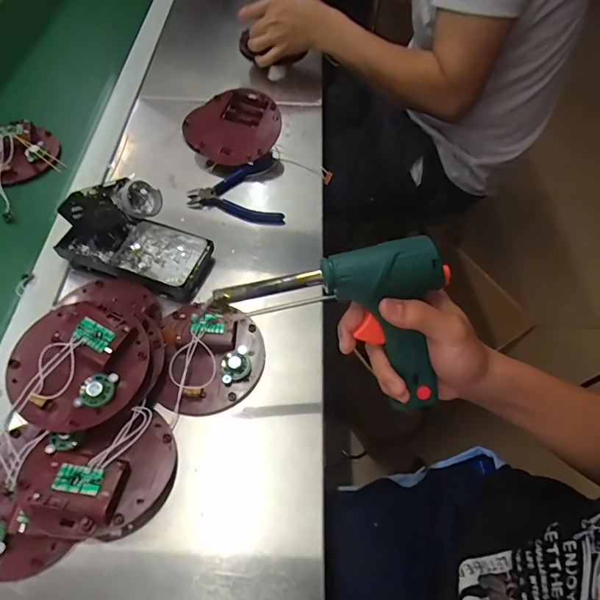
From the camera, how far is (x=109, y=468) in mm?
352

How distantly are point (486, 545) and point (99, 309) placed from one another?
463 millimetres

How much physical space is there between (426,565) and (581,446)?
8.38 inches

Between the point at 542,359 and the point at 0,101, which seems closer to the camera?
the point at 0,101

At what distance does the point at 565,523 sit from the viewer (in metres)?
0.427

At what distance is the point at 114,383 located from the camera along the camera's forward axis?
38.2 centimetres

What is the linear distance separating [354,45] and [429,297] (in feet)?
1.894

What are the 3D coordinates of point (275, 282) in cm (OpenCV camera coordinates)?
(-1.8, -1.3, 32.2)

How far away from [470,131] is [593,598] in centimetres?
70.3

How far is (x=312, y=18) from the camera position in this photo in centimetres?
69.3

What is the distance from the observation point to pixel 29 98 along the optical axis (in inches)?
49.89

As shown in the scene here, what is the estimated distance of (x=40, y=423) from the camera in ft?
1.211

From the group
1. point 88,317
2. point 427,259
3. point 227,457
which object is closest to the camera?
point 427,259

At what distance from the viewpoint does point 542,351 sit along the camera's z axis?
148.0 cm

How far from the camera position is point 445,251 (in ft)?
3.554

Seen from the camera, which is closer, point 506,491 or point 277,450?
point 506,491

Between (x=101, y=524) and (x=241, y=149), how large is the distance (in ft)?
1.576

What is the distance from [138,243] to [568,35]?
2.326 ft

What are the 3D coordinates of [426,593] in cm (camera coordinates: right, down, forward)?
(13.4, 31.1, 45.6)

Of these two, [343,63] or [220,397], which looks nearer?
[220,397]

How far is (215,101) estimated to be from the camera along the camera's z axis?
0.642 meters

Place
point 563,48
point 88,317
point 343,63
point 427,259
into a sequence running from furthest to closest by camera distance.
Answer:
point 343,63 → point 563,48 → point 88,317 → point 427,259

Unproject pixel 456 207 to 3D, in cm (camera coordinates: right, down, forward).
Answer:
(39.7, -23.3, 109.0)
